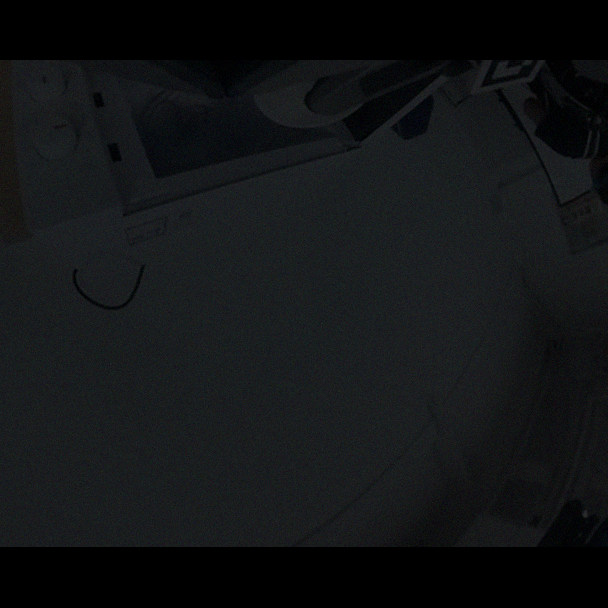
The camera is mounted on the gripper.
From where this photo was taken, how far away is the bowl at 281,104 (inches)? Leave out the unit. 6.9
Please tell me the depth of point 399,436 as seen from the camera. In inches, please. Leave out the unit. 45.2
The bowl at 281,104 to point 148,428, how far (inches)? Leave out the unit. 32.0
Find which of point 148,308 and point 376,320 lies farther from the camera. point 376,320
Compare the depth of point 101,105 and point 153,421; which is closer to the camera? point 101,105
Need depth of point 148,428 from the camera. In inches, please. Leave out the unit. 25.5
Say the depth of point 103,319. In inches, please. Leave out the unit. 23.1
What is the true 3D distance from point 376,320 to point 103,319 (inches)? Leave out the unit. 37.8
